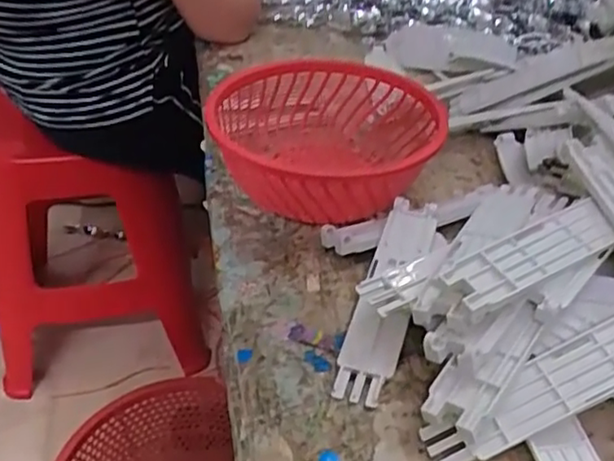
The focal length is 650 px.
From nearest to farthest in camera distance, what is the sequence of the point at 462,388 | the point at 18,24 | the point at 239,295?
the point at 462,388 → the point at 239,295 → the point at 18,24

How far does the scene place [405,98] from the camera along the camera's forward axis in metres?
0.68

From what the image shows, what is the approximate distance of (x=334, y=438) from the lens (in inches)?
16.04

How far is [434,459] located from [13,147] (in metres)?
0.89

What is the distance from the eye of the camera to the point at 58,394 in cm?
129.6

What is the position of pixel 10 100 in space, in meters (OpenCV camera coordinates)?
(-0.460, -0.202, 1.016)

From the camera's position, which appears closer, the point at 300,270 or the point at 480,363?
the point at 480,363

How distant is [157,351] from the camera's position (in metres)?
1.33

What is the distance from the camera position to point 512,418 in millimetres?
393

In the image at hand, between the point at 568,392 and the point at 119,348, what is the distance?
3.552ft

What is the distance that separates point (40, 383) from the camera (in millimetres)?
1285

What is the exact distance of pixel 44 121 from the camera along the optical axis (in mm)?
997

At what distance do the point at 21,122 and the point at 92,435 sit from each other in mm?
515

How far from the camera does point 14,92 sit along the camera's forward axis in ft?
3.24

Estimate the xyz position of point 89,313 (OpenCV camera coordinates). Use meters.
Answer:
(-0.411, 0.156, 1.233)

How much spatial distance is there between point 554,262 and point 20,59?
0.81 meters

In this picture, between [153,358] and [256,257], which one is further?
[153,358]

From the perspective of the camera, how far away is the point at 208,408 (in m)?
1.16

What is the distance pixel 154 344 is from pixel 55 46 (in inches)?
25.30

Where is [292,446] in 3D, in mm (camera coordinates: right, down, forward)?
(-9, 133, 402)

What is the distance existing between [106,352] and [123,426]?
23.3 centimetres

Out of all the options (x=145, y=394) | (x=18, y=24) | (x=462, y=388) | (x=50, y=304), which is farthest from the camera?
(x=50, y=304)
